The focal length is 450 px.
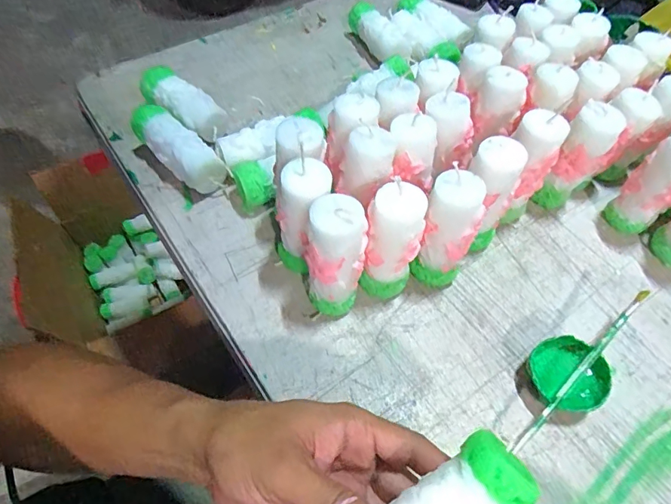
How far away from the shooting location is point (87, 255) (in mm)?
1207

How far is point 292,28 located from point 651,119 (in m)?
0.467

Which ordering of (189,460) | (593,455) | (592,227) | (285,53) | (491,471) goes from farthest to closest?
(285,53) → (592,227) → (593,455) → (189,460) → (491,471)

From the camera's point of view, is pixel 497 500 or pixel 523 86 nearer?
pixel 497 500

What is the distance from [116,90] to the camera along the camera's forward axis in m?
0.569

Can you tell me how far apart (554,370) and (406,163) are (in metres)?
0.193

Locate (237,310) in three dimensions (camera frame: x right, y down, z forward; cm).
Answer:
(-8.2, 4.9, 37.6)

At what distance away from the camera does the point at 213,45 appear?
1.985 feet

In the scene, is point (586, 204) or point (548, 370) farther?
point (586, 204)

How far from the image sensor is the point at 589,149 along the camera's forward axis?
386mm

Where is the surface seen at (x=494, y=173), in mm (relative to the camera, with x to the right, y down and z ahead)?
(121, -60, 338)

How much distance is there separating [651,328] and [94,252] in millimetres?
1245

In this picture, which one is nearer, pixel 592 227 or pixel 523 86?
pixel 523 86

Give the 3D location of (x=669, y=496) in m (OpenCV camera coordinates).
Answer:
(0.227, 0.166, 0.304)

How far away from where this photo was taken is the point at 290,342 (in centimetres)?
36.0

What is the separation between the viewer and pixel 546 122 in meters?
0.360

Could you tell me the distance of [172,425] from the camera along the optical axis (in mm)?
280

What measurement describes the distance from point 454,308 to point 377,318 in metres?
0.068

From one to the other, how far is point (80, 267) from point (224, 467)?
1.151m

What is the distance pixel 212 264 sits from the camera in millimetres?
398

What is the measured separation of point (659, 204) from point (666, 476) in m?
0.222

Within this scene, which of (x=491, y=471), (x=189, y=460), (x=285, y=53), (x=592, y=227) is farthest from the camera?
(x=285, y=53)

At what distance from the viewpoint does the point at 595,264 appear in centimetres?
41.1
